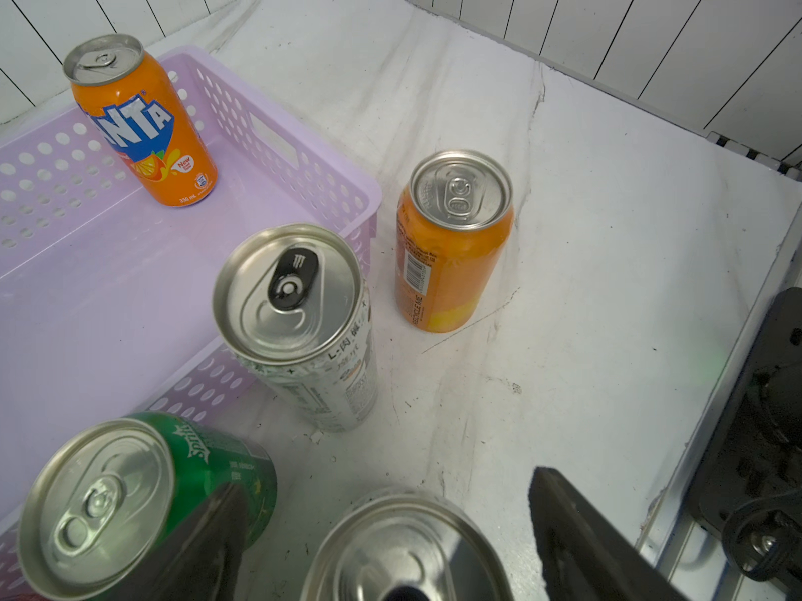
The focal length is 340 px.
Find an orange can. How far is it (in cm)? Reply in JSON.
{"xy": [123, 90], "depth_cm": 22.9}
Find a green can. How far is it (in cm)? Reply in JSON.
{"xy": [133, 474], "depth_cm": 12.1}
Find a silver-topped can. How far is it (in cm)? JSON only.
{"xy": [289, 301], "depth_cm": 11.1}
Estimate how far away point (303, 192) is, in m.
0.292
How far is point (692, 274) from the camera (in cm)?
26.5
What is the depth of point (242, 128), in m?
0.305
